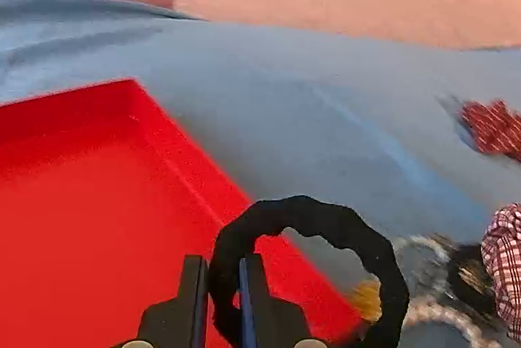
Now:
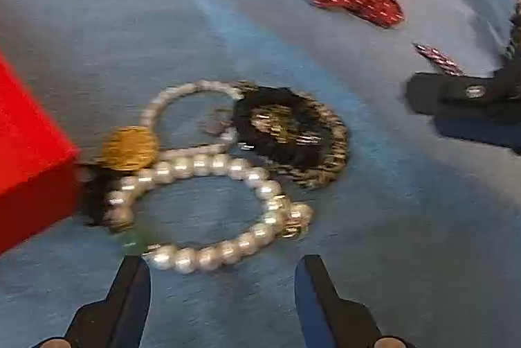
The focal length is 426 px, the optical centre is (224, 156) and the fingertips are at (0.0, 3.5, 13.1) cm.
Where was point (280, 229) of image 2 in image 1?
out of view
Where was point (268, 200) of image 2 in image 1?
[472, 341]
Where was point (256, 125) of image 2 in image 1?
[462, 278]
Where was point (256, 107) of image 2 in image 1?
[460, 263]
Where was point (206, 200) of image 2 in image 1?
[428, 342]
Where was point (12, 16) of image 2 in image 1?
[227, 151]
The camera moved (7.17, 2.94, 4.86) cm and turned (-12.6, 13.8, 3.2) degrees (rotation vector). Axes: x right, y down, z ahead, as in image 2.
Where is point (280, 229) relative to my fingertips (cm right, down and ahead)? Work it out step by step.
Match in image 1: out of view, so can't triangulate
Depth by eye: about 18.3 cm
Right of the camera = (x - centre x) * depth / focal length = (280 - 224) * 18.3 / 426 = 2.4 cm
Down from the camera = (y - centre y) * depth / focal length = (229 - 156) * 18.3 / 426 = 3.1 cm
Offset = (right, down, depth) - fingertips = (2.4, 3.1, 18.3) - (0.0, 3.5, 13.1) = (2.4, -0.4, 5.2) cm
Is that point where the fingertips would close? no
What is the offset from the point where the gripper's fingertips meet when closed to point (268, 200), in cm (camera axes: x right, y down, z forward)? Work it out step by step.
Match in image 1: (472, 341)
Lens distortion: too large to triangulate
Depth by eye: about 19.2 cm
Right of the camera = (x - centre x) * depth / focal length = (268 - 224) * 19.2 / 426 = 2.0 cm
Down from the camera = (y - centre y) * depth / focal length = (200 - 156) * 19.2 / 426 = 2.0 cm
Offset = (right, down, depth) - fingertips = (2.0, 2.0, 19.2) - (0.0, 3.5, 13.1) = (2.0, -1.5, 6.1) cm
Is that point where the fingertips would close? no
